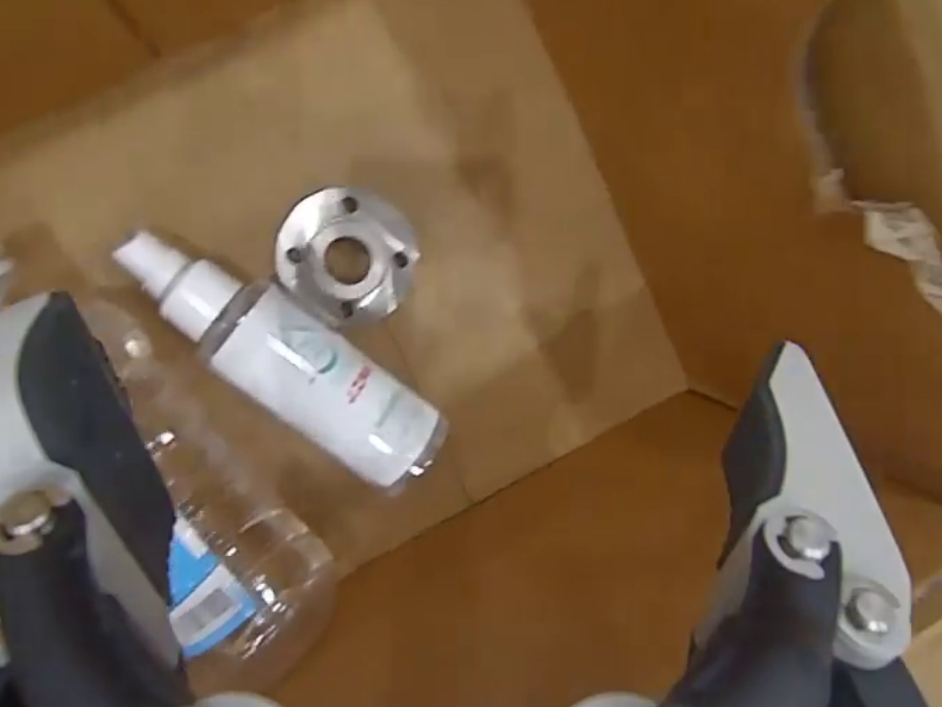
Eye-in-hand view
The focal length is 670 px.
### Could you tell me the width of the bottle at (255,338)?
Roughly 3.6 centimetres.

